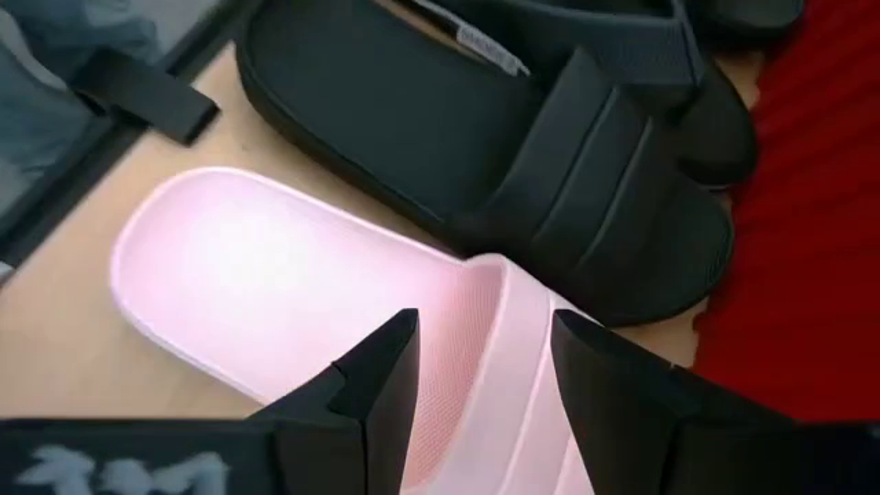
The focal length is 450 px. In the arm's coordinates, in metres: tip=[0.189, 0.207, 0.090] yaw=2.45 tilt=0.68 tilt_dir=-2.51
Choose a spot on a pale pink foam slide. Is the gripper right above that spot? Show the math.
Pale pink foam slide: pixel (316, 310)
Spot straight below the gripper: (425, 351)
Gap right in the image: about -0.047 m
Gap up in the image: about 0.017 m
Image right, in the arm's axes = (cos(yaw), sin(yaw)) = (cos(2.45), sin(2.45)) = (-0.770, 0.638)
Image up, in the arm's axes = (-sin(yaw), cos(yaw)) = (-0.638, -0.770)
Move = gap right * image right + gap up * image up = -0.047 * (-0.770, 0.638) + 0.017 * (-0.638, -0.770) = (0.025, -0.043) m
Target = tip + move = (0.189, 0.207) + (0.025, -0.043) = (0.214, 0.164) m
Length of the move = sqrt(0.025^2 + (-0.043)^2) = 0.050 m
Lined up (within 0.02 m)? 0.050 >= 0.02, so no
